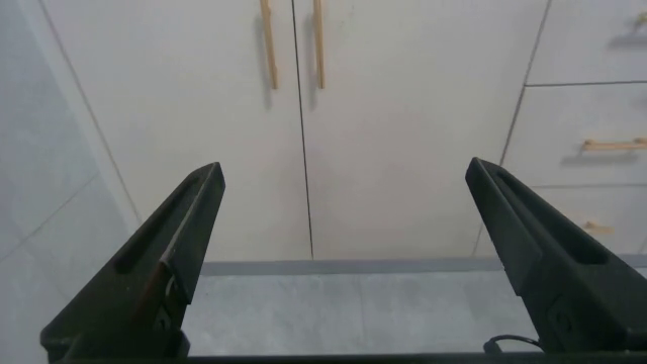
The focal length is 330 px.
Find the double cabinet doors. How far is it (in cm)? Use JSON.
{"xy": [293, 111], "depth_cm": 60.6}
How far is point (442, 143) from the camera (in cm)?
64.9
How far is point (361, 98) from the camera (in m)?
0.592
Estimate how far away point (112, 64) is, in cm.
55.1
